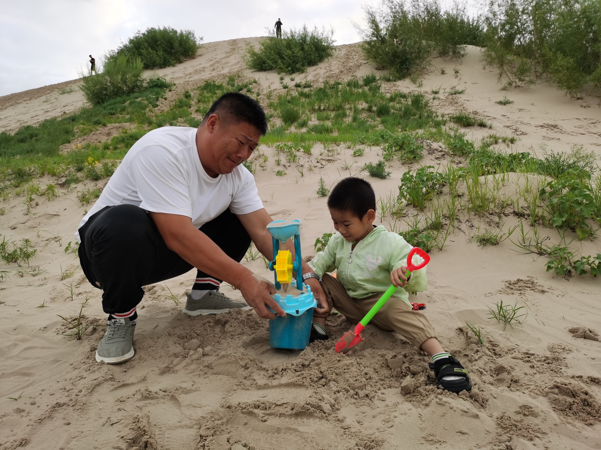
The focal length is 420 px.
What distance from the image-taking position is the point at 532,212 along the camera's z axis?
11.0 feet

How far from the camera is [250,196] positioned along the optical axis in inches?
105

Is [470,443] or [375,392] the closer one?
[470,443]

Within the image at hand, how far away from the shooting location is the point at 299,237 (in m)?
2.08

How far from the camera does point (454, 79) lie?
1179 centimetres

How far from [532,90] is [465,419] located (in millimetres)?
11289

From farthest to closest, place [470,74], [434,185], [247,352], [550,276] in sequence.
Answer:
1. [470,74]
2. [434,185]
3. [550,276]
4. [247,352]

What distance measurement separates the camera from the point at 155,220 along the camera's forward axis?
85.2 inches

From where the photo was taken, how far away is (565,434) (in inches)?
60.7

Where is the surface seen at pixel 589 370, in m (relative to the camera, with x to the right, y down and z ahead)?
(1.30, 0.66, 1.91)

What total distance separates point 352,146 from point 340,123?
303 cm

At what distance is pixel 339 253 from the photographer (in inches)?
97.9

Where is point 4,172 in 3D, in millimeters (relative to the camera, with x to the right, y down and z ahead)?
(-4602, -824, 6559)

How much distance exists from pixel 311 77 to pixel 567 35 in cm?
715

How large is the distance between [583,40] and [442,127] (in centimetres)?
417

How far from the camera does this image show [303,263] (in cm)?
256

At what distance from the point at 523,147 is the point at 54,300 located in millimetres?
7362

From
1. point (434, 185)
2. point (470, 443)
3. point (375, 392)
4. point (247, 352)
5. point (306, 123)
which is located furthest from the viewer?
point (306, 123)

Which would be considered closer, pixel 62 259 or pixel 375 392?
pixel 375 392

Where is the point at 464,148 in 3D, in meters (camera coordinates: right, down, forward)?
(2.11, -0.99, 5.44)

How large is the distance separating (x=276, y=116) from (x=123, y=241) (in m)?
8.94

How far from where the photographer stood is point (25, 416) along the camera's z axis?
1862 millimetres

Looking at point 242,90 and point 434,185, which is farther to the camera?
point 242,90
